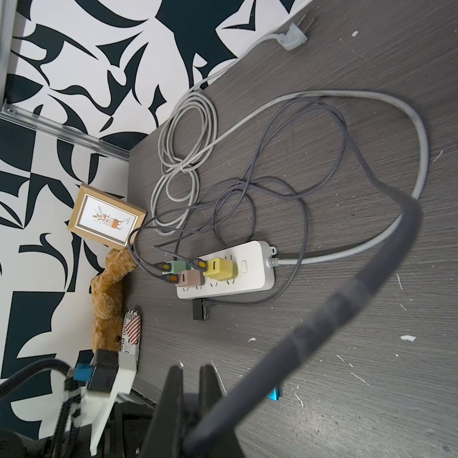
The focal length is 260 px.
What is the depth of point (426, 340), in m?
0.273
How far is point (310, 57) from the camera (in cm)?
41.5
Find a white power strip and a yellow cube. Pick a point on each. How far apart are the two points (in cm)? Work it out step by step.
White power strip: at (249, 255), depth: about 42.7 cm
Yellow cube: at (220, 268), depth: about 41.2 cm
Gap in the image plane: about 5.2 cm
Depth gap = 42.7 - 41.2 = 1.5 cm
Distance = sqrt(gap in the image plane^2 + depth gap^2) = sqrt(5.2^2 + 1.5^2) = 5.4 cm
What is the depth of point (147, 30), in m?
0.516
